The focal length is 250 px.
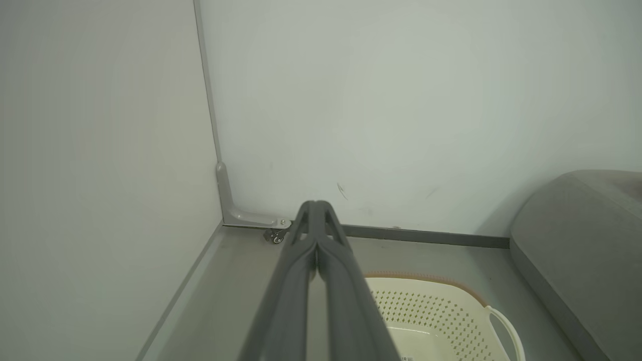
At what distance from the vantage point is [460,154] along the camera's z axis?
0.64 metres

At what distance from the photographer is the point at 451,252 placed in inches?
29.92

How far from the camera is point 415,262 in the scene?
2.365 ft

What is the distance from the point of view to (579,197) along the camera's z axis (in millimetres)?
515

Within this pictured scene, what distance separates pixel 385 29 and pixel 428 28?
0.288ft

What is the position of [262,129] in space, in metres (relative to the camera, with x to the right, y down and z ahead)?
(-0.150, -0.118, 0.637)

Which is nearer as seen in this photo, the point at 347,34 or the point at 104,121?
the point at 104,121

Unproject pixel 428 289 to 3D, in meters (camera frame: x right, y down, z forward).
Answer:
(0.220, 0.232, 0.502)

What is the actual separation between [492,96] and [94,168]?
752mm

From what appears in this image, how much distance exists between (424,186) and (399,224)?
15.0 cm

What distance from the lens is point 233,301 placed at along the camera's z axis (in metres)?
0.59

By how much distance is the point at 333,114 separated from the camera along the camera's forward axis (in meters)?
0.61

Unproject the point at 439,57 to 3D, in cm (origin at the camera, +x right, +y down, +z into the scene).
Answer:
(25.9, -25.7, 53.1)

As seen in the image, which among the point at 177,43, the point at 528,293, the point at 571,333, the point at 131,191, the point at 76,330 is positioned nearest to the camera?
the point at 76,330

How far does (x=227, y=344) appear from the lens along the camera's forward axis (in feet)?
1.65

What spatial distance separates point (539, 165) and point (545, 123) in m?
0.12

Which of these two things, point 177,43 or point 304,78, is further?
point 304,78

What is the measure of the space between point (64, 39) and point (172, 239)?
0.37 metres

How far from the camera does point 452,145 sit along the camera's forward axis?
2.064 ft

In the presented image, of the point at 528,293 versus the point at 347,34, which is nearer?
the point at 347,34

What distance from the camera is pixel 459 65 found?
0.54 metres

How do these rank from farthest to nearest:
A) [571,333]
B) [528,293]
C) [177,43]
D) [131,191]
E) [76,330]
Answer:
1. [528,293]
2. [571,333]
3. [177,43]
4. [131,191]
5. [76,330]

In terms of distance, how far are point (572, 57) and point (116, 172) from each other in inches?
35.00
